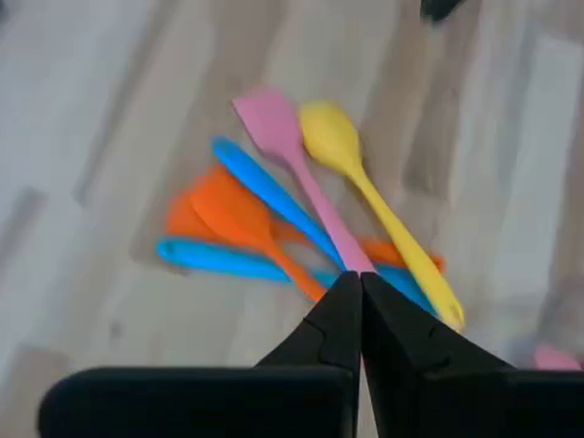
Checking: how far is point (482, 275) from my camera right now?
29.3 centimetres

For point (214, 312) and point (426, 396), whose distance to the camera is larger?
point (214, 312)

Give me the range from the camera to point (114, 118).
31.6 centimetres

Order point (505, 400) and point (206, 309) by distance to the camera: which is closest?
point (505, 400)

